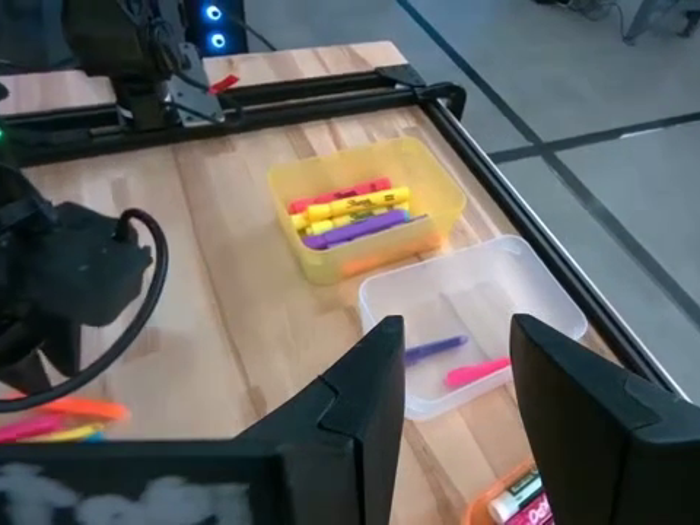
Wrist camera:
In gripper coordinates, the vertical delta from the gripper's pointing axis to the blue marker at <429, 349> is 19 centimeters down.
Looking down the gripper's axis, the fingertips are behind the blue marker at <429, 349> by 31 centimeters.
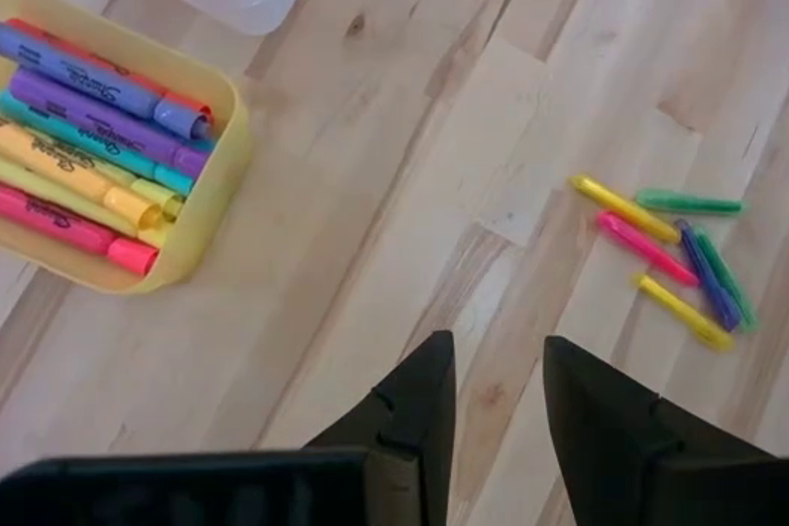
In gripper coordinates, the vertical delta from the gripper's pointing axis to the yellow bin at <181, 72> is 7 centimeters up.
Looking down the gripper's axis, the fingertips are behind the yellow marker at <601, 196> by 24 centimeters.
